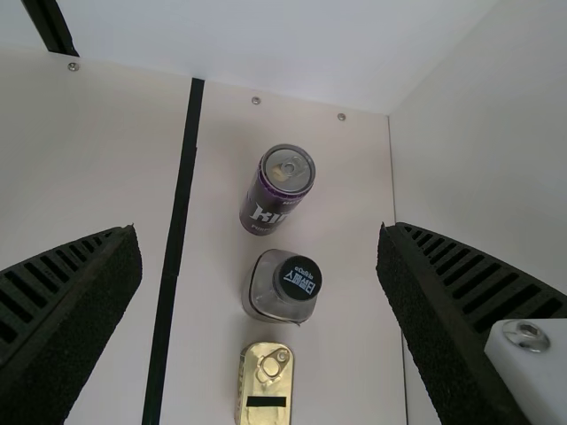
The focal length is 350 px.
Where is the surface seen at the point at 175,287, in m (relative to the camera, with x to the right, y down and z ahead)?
(-0.131, 0.091, 0.421)

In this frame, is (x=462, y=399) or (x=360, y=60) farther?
(x=360, y=60)

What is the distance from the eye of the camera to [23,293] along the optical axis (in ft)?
0.245

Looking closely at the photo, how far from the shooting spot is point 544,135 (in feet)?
1.032

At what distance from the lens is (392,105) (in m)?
0.562

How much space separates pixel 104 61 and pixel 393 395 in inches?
23.76

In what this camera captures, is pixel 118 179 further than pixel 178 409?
Yes

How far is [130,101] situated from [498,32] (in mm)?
463

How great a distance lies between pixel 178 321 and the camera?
0.410 m

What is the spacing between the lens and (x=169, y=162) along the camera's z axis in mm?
469

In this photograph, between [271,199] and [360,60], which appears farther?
[360,60]

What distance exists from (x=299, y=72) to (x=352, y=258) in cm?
27.9

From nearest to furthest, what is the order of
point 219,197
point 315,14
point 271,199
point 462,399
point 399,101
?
point 462,399 < point 271,199 < point 315,14 < point 219,197 < point 399,101

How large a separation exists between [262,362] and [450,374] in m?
0.341

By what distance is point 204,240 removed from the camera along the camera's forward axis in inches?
17.61

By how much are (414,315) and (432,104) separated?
1.522 ft

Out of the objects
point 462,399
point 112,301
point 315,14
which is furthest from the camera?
point 315,14

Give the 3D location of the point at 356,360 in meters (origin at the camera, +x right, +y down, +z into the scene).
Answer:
(0.093, 0.192, 0.447)

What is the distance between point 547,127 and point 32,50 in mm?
621

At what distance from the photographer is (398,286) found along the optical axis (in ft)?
0.309

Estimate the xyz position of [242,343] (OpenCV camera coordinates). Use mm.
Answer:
(-51, 159, 420)

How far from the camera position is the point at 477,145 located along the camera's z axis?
1.284 feet

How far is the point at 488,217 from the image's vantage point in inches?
14.42
